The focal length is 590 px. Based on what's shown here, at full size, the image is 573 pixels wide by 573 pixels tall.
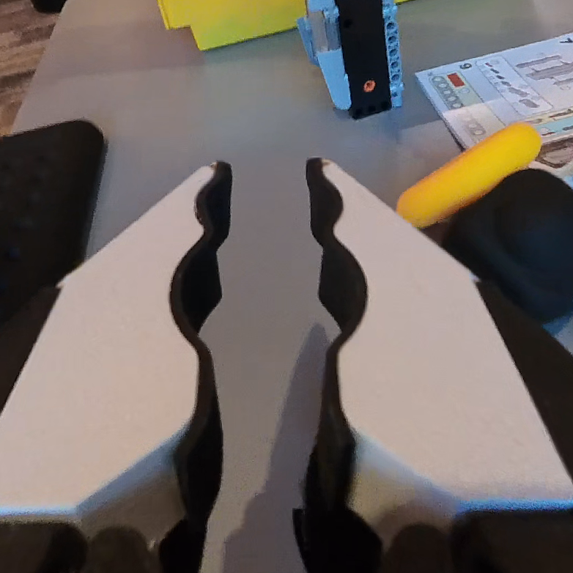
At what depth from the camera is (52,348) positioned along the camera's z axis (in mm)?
84

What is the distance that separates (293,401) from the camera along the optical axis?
235mm

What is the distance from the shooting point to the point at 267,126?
0.364m

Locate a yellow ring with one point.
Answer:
[470,174]

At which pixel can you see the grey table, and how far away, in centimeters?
(260, 94), 39.2 centimeters

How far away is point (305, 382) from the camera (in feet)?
0.785

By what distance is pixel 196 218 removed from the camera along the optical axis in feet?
0.361

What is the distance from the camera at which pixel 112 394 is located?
0.078 metres
